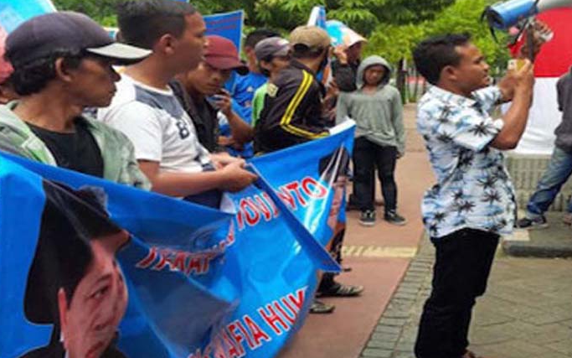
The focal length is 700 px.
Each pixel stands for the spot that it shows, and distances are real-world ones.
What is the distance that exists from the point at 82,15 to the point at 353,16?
9838 mm

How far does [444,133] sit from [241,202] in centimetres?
101

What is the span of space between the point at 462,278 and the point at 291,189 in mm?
1123

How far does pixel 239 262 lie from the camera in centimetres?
318

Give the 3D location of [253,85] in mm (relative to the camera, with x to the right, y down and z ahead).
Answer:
(-287, -819, 6143)

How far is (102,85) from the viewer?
2.10 metres

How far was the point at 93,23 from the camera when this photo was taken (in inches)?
83.0

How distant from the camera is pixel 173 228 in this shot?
2.37m

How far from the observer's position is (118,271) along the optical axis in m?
2.13

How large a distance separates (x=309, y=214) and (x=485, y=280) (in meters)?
1.07

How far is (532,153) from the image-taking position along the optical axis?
6.70 meters

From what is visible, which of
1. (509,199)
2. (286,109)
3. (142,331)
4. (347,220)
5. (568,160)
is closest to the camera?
(142,331)

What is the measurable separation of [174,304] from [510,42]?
355 cm

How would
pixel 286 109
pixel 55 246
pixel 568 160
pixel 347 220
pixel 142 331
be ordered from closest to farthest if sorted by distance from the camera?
pixel 55 246
pixel 142 331
pixel 286 109
pixel 568 160
pixel 347 220

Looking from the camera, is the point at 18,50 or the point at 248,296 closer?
the point at 18,50

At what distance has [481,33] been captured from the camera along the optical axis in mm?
28946

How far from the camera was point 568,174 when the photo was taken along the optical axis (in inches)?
233

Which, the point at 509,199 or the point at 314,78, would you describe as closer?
the point at 509,199

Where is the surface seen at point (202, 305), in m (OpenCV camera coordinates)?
(-0.31, 0.47, 2.64)

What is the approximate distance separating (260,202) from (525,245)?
2873mm

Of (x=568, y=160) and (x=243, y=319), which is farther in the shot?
(x=568, y=160)

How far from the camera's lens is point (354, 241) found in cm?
632

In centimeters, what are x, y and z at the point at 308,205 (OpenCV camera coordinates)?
(13, 15, 398)
